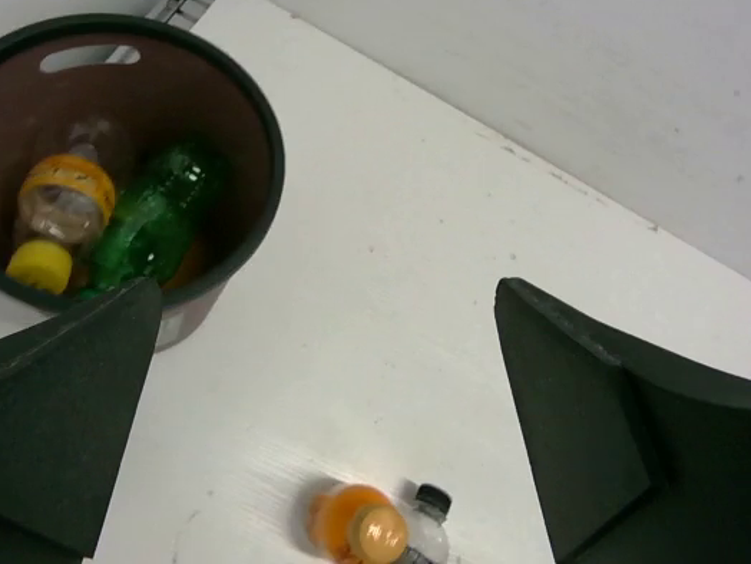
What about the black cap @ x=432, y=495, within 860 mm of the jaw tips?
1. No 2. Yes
2.
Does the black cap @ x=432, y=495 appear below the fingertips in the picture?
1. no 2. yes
2.
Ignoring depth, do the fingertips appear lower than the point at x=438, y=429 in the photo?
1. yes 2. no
2.
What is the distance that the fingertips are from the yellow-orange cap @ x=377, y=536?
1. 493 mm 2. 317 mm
2.
